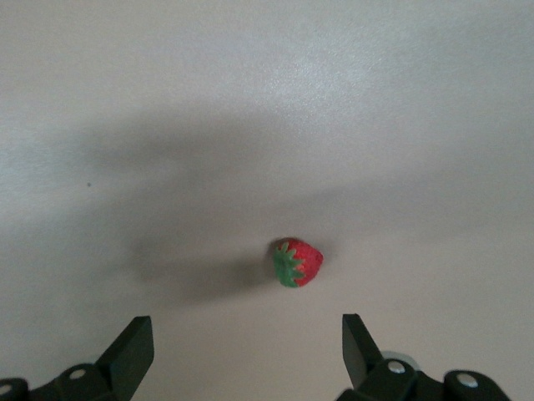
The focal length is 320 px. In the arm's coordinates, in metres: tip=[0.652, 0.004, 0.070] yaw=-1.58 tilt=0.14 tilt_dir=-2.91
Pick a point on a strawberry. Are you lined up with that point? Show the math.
Strawberry: at (297, 261)
Spot straight below the gripper: (249, 258)
Offset right in the image ≈ 0.031 m
Offset up in the image ≈ 0.009 m
Image right, in the arm's axes = (cos(yaw), sin(yaw)) = (cos(-1.58), sin(-1.58)) = (-0.009, -1.000)
Image up, in the arm's axes = (-sin(yaw), cos(yaw)) = (1.000, -0.009)
Move = offset right * image right + offset up * image up = 0.031 * (-0.009, -1.000) + 0.009 * (1.000, -0.009) = (0.009, -0.031) m
New position = tip + move = (0.652, 0.004) + (0.009, -0.031) = (0.661, -0.027) m
Length of the move = sqrt(0.009^2 + (-0.031)^2) = 0.032 m
Lined up (within 0.02 m)? 0.032 >= 0.02, so no
